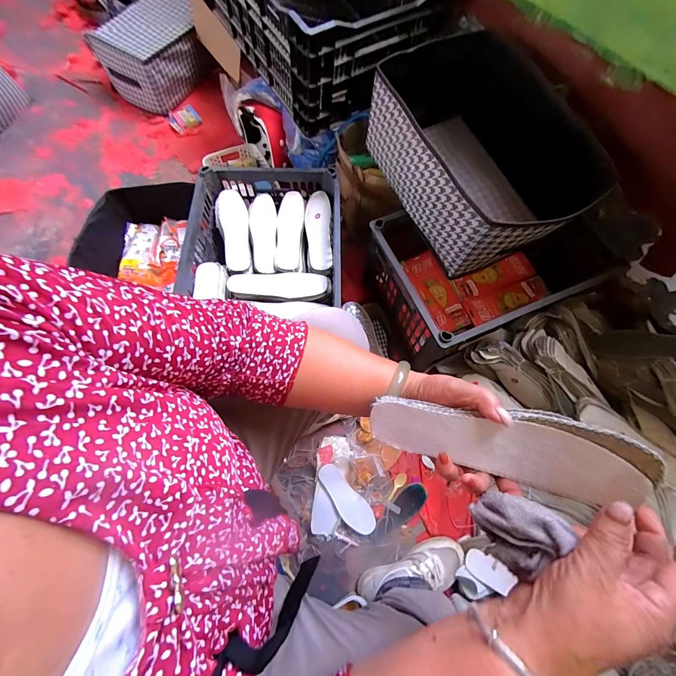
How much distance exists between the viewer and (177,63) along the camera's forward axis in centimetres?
124.9

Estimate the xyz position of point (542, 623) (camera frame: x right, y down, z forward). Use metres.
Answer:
(0.133, 0.185, 0.202)

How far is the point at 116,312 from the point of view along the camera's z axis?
0.723 ft

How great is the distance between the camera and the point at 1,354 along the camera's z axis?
16.0cm

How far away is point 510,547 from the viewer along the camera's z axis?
0.25 metres

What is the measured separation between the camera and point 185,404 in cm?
26.7

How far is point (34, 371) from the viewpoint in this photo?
0.17 metres

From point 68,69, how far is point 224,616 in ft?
7.63

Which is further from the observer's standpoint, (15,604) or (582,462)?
(582,462)

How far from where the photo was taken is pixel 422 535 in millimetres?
741

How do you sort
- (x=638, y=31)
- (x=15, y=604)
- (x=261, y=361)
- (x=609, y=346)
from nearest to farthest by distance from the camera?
(x=15, y=604) < (x=261, y=361) < (x=638, y=31) < (x=609, y=346)

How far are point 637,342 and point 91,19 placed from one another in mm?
2905

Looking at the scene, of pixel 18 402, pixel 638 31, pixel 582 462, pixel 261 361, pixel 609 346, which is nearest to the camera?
pixel 18 402

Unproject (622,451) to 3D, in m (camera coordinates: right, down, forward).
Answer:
(0.214, 0.085, 0.235)

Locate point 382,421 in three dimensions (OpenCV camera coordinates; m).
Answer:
(0.045, 0.085, 0.316)

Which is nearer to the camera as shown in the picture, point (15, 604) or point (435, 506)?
point (15, 604)

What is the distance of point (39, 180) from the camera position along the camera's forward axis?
1.21 meters

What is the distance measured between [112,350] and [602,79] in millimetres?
936

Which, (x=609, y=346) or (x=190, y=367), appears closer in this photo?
(x=190, y=367)

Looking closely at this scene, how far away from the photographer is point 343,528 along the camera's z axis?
73.3 centimetres

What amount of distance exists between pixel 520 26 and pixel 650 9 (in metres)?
0.21

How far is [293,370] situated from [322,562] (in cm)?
62.3
